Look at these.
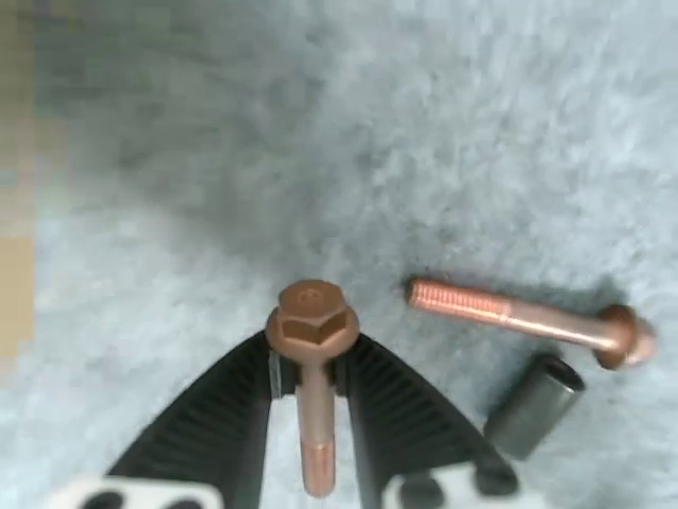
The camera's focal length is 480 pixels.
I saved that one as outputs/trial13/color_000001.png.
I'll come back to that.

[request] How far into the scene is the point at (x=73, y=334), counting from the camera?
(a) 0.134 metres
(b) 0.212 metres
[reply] (a) 0.134 metres
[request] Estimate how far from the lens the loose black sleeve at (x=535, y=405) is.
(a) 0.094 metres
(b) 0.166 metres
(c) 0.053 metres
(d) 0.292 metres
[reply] (b) 0.166 metres
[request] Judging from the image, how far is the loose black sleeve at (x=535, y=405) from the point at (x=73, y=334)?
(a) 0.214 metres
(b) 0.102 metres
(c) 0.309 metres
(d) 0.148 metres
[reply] (d) 0.148 metres
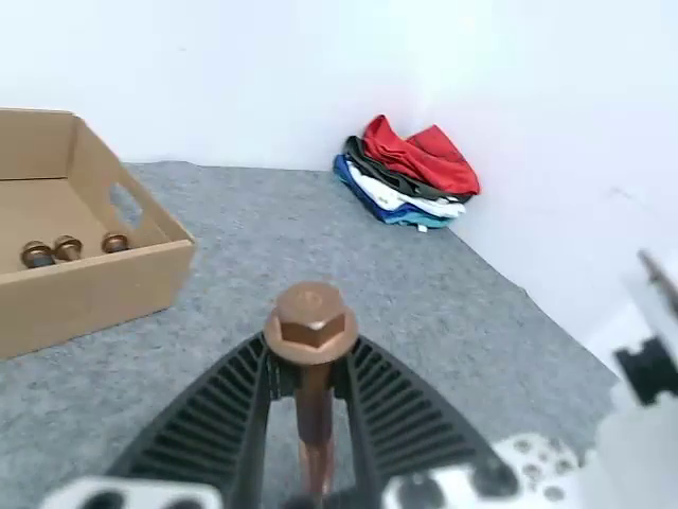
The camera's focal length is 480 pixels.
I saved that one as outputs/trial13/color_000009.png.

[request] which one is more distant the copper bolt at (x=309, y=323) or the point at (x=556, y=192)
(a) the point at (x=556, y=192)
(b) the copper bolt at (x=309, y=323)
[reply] (a) the point at (x=556, y=192)
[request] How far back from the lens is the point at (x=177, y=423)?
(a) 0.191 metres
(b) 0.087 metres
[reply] (b) 0.087 metres
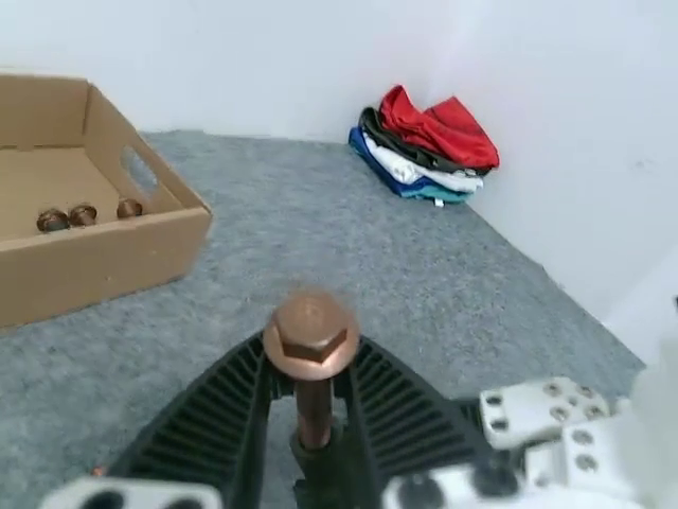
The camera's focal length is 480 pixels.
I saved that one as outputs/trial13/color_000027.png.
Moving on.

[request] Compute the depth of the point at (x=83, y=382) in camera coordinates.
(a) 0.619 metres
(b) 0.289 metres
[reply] (b) 0.289 metres
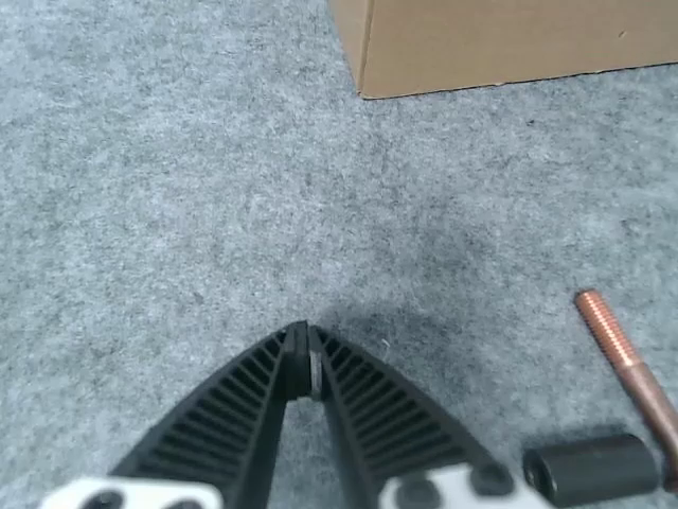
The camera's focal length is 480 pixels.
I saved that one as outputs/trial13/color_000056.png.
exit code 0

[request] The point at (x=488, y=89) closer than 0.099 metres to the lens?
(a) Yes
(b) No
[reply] (b) No
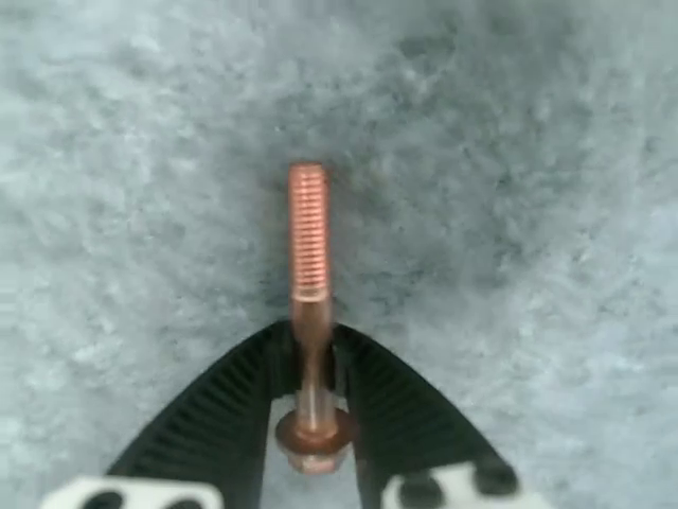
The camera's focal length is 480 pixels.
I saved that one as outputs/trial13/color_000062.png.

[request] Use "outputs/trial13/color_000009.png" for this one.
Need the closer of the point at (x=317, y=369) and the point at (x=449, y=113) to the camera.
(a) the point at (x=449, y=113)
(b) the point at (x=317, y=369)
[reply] (b) the point at (x=317, y=369)
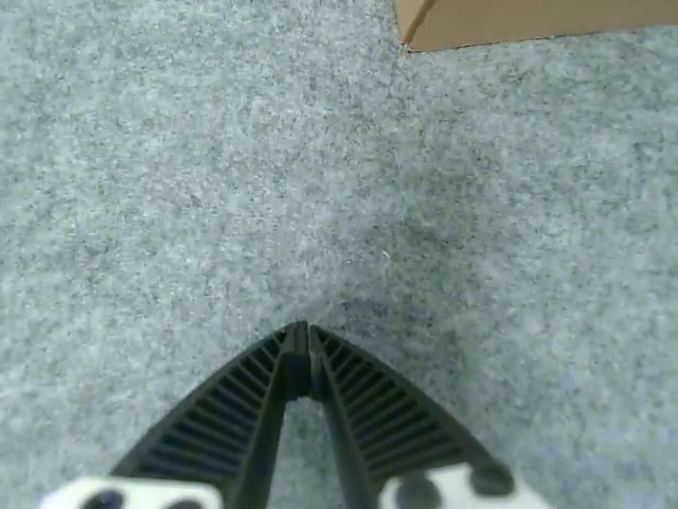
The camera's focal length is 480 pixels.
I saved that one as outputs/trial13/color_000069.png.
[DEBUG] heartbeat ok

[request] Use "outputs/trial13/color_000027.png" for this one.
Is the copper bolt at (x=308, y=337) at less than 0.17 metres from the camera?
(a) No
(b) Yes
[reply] (b) Yes
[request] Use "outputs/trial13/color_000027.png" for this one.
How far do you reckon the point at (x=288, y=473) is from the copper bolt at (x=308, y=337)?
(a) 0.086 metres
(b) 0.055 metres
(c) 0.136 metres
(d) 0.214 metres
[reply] (d) 0.214 metres
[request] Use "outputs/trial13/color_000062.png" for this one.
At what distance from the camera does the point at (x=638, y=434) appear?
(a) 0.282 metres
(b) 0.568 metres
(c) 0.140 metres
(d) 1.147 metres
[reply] (c) 0.140 metres
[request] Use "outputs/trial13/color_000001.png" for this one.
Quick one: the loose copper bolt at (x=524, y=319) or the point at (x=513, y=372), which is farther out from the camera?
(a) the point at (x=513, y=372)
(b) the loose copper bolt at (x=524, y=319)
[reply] (a) the point at (x=513, y=372)
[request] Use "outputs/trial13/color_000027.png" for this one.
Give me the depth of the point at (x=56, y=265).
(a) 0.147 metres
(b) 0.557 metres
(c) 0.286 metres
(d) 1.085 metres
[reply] (c) 0.286 metres
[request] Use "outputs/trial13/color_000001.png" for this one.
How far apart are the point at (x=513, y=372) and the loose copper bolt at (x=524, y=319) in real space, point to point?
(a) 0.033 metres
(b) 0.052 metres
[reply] (a) 0.033 metres
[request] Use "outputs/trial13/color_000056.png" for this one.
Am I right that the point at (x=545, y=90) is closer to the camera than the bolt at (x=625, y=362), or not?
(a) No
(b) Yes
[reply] (a) No
